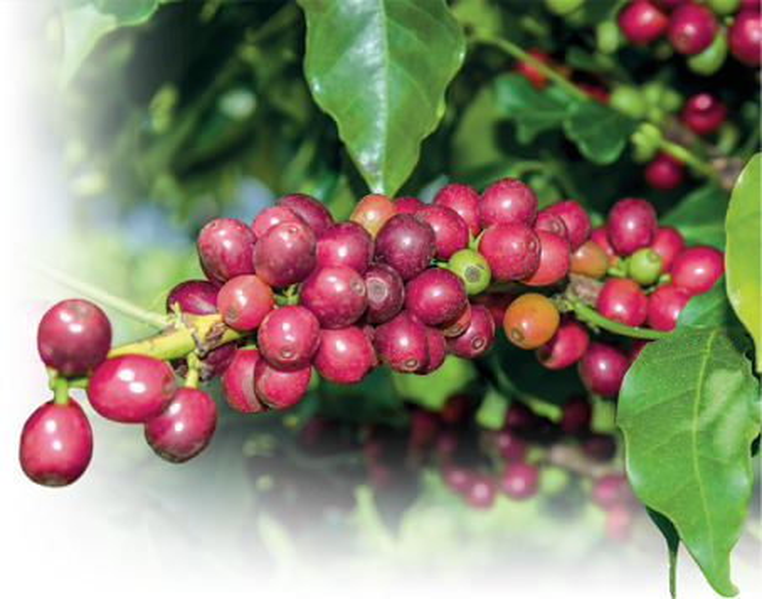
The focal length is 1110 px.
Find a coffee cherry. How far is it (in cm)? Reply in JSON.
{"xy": [54, 445], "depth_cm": 19.9}
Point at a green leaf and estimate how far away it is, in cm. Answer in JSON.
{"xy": [530, 105], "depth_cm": 35.1}
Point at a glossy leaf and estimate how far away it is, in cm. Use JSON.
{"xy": [599, 132], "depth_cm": 33.1}
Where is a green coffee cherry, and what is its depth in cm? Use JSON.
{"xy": [471, 270], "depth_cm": 23.1}
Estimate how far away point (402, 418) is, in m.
0.407
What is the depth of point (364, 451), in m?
0.401
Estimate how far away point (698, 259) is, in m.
0.264
